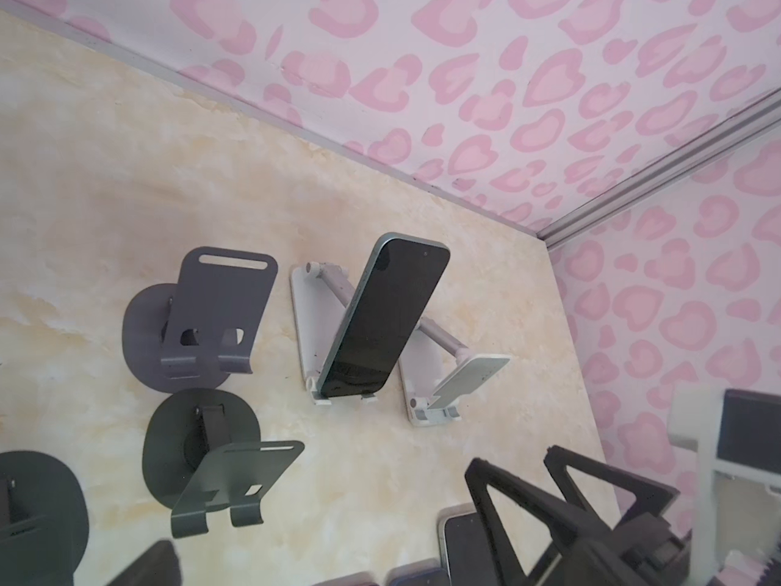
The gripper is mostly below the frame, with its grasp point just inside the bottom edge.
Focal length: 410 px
Operator: lateral offset of the phone seen at x=406, y=263 from the gripper fingers? In centimeters, please.
Robot: right by 2
Operator: Measured only along the gripper's pointing direction, how far away from the fingertips is the phone seen at x=406, y=263? In centimeters, please.
Robot: 23
